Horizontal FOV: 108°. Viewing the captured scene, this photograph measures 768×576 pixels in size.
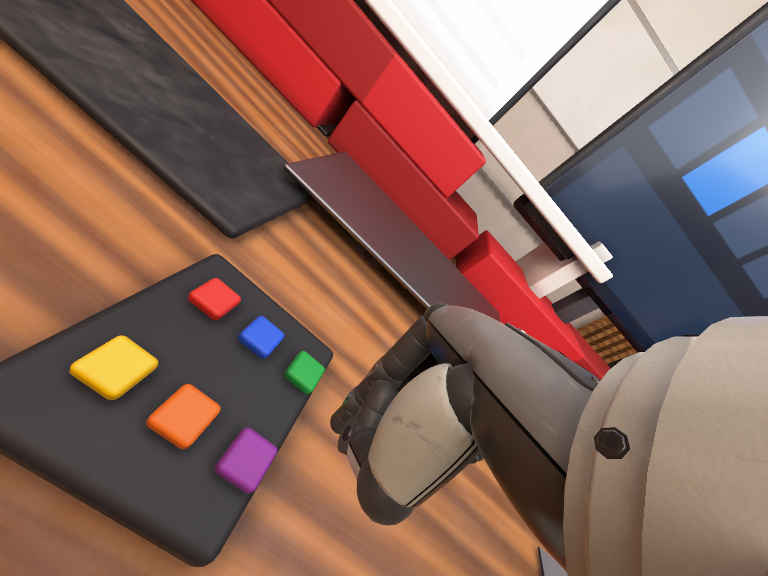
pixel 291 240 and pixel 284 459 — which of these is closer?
pixel 284 459

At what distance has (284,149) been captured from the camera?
53.0 cm

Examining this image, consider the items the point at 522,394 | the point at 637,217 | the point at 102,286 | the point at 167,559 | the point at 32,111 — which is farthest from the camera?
the point at 637,217

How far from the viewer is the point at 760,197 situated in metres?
0.586

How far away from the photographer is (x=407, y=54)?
63.2 centimetres

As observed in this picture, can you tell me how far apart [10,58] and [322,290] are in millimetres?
372

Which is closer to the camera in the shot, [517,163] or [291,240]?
[291,240]

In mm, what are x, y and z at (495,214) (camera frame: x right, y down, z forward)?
(780, -514, 1952)

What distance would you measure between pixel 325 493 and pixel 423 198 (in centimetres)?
62.7

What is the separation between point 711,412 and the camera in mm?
29

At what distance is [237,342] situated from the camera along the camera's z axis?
9.27 inches

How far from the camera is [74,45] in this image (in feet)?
1.004

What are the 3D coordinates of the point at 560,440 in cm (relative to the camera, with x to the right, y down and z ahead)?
(3.1, 2.6, 4.8)

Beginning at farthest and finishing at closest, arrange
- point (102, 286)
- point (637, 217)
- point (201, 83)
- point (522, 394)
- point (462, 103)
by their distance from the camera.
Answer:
point (637, 217) > point (462, 103) > point (201, 83) > point (102, 286) > point (522, 394)

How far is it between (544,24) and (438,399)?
79.6cm

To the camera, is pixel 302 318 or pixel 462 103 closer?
pixel 302 318

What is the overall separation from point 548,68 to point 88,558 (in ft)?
2.983

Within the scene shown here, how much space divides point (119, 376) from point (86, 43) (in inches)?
16.16

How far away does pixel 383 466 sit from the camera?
76 millimetres

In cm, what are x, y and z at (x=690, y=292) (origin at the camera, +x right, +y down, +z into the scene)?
(77.7, 1.1, 70.7)

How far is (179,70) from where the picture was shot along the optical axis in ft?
1.353

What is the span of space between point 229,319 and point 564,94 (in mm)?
2023

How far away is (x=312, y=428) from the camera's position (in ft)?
0.869
